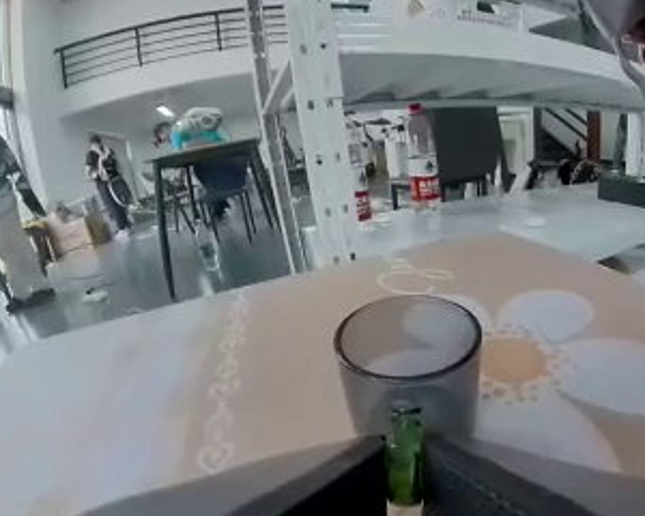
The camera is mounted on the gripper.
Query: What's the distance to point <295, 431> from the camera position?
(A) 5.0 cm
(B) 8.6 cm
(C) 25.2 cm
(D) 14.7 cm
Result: D
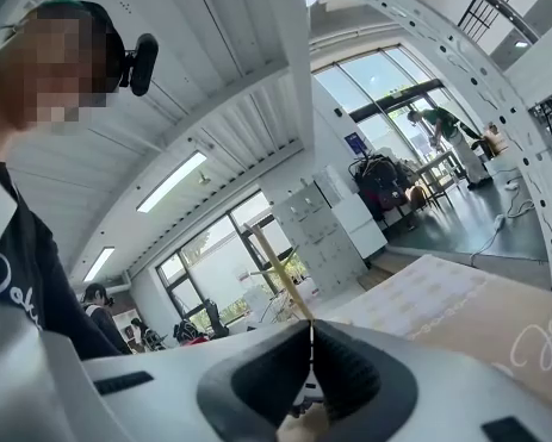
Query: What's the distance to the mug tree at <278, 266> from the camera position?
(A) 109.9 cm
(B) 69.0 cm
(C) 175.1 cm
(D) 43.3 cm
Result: D
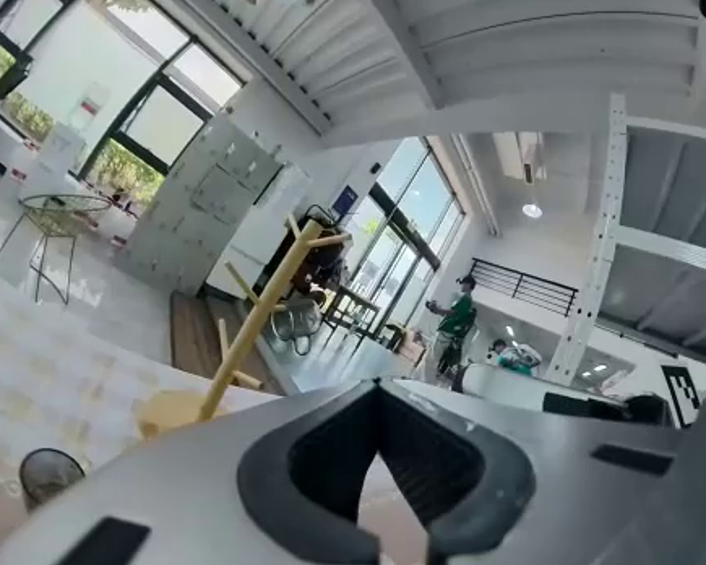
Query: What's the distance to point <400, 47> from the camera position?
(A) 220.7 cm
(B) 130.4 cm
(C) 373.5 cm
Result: B
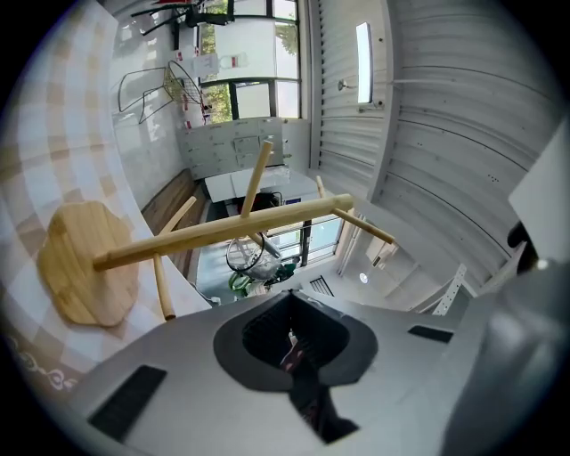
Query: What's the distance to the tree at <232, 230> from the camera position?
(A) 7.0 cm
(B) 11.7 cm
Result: B
